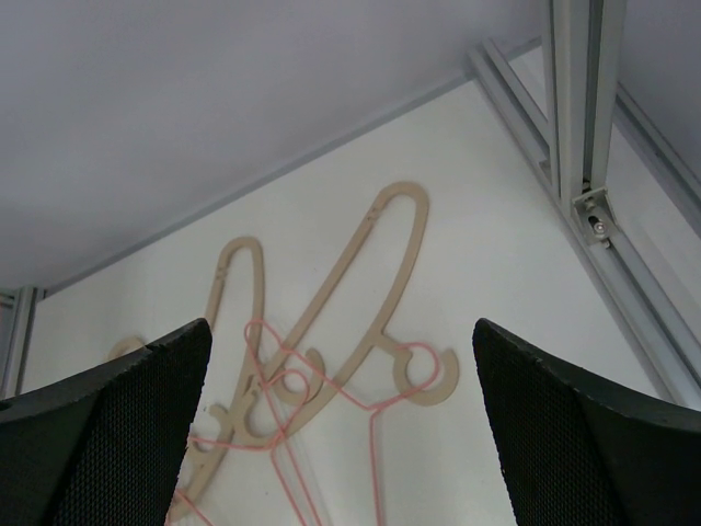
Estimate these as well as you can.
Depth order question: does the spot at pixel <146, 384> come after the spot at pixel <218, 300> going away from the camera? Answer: No.
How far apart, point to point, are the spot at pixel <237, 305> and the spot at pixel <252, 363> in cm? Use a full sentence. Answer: The spot at pixel <252, 363> lies at a distance from the spot at pixel <237, 305> of about 10.7 centimeters.
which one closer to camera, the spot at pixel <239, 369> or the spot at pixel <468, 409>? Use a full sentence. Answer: Between the spot at pixel <239, 369> and the spot at pixel <468, 409>, the one that comes first in depth is the spot at pixel <468, 409>.
